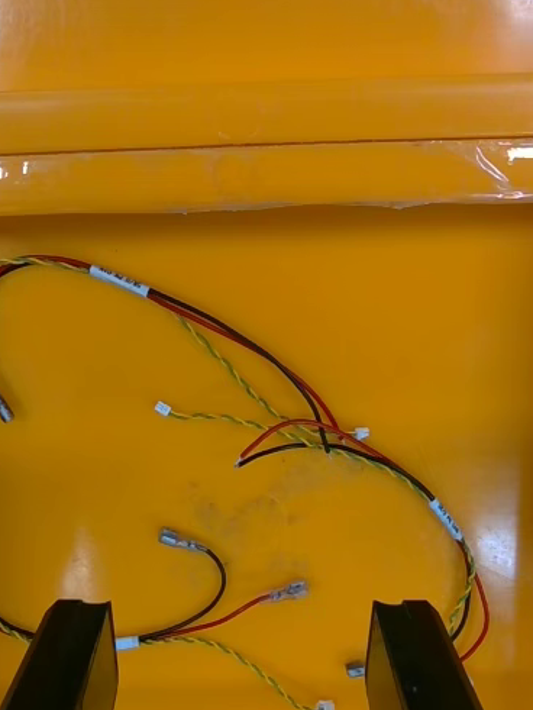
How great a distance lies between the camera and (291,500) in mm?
250

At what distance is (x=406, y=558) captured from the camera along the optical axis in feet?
0.857

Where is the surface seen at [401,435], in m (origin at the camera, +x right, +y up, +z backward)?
(0.057, -0.034, -0.243)

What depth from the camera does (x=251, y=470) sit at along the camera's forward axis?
24.5 centimetres

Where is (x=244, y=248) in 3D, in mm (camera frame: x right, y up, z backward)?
(-9, 40, -217)

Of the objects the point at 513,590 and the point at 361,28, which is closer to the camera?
the point at 361,28

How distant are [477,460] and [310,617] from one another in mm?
106

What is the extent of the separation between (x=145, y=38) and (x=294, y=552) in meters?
0.216

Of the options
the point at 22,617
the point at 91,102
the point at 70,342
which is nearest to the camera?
the point at 91,102

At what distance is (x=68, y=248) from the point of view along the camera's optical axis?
0.214 m

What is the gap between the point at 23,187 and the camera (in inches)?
5.76

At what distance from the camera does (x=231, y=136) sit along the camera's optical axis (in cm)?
14.4

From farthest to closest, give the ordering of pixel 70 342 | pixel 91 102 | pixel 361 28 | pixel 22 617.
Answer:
pixel 22 617 > pixel 70 342 > pixel 361 28 > pixel 91 102

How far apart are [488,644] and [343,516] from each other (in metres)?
0.102

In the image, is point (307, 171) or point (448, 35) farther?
point (448, 35)

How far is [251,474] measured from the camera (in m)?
0.246

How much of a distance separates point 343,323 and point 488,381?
0.065 metres

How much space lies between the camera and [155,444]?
240 mm

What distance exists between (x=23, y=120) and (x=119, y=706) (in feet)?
0.895

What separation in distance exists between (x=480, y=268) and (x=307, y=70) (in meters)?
0.098

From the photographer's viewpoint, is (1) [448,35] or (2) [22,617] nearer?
(1) [448,35]

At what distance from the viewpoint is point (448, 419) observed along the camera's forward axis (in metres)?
0.241

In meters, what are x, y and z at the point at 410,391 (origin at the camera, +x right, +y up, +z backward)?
(0.059, -0.015, -0.237)
